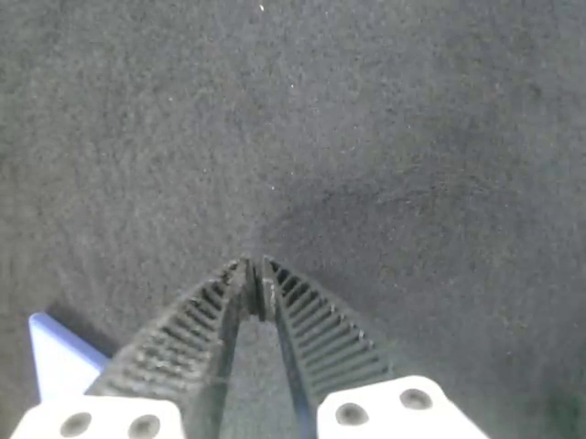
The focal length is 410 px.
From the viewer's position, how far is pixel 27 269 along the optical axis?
0.14m

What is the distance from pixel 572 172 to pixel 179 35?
14.2 cm

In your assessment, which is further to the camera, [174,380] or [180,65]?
[180,65]

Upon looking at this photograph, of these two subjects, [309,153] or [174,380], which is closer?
[174,380]

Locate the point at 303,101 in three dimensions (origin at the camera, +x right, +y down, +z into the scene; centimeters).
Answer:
(0.5, -3.8, 14.2)

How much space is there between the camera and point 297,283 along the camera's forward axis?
11.6cm

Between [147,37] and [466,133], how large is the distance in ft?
0.37

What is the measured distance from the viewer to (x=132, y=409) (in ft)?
0.25

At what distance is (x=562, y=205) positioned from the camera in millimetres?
143

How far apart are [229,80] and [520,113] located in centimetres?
10.0

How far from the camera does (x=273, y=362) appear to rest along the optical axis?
14.4 centimetres

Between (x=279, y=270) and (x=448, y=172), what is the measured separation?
6.9 centimetres

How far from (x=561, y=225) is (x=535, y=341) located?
0.04 meters

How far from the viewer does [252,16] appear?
0.14m

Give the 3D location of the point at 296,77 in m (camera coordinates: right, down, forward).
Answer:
(0.003, -0.046, 0.142)

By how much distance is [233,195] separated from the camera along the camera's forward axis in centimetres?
14.2

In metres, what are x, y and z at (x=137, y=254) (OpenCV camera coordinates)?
(-0.051, 0.014, 0.143)

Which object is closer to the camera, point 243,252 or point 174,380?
point 174,380

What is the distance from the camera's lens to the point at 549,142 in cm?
14.2

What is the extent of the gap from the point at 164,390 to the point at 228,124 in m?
0.09

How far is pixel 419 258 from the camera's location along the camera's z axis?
0.470 ft
